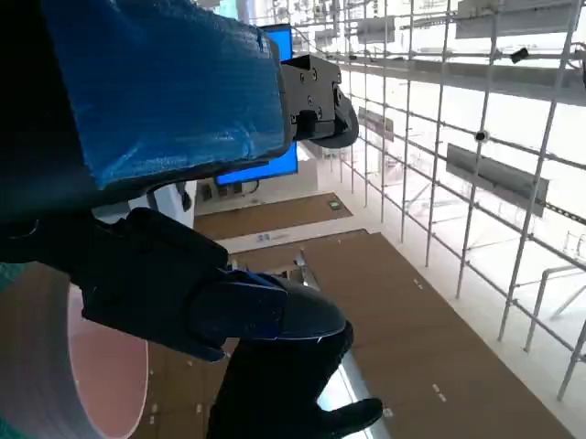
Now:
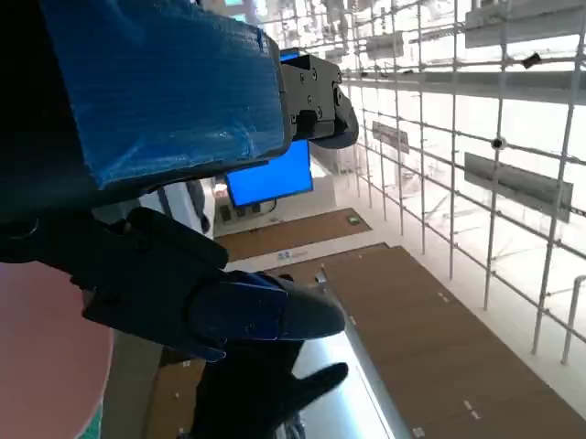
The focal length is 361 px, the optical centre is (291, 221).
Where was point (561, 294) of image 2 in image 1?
[529, 286]
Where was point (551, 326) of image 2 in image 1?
[518, 315]
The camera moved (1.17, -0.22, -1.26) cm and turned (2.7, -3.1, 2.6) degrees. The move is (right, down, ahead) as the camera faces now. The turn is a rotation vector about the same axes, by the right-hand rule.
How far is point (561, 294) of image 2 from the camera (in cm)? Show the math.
Same point in image 1: (529, 286)
Lens distortion: small
Corrected for the turn = (529, 286) rotated by (-2.7, 3.1, -2.6) degrees = (564, 295)
Shift in x = 564 - 561 = 3 px, too small to triangulate
Depth by eye ≈ 251.5 cm
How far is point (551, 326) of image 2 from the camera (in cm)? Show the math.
Same point in image 1: (518, 315)
Lens distortion: small
Corrected for the turn = (518, 315) rotated by (-2.7, 3.1, -2.6) degrees = (554, 326)
Shift in x = 554 - 551 = 3 px, too small to triangulate
Depth by eye ≈ 251.0 cm
